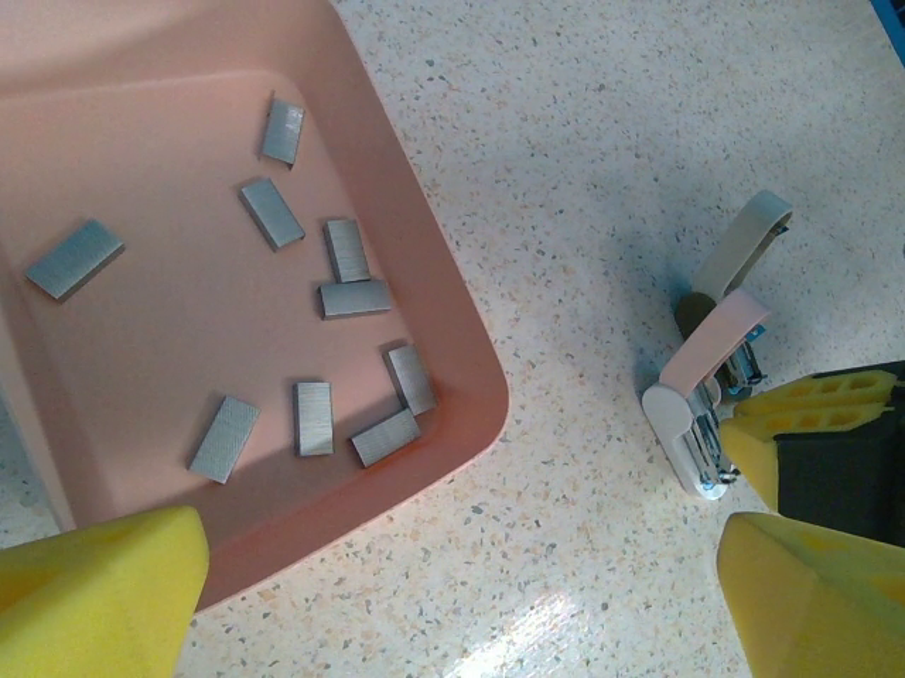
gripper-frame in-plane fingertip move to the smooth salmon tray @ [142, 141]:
11.5 cm to the left, 4.7 cm up
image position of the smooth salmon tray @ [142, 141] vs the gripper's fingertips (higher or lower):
higher
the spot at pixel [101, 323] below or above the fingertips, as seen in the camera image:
above
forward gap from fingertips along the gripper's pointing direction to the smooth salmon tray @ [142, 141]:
13.6 cm
